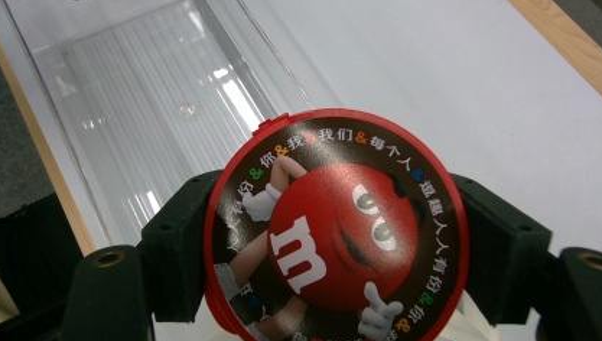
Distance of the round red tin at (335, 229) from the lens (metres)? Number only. 0.073
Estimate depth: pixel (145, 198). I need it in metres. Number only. 0.265
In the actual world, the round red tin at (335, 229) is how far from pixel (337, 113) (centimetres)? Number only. 2.7
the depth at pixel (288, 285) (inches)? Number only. 2.9
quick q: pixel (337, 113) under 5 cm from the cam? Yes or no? No.
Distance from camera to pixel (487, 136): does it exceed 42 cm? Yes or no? No.
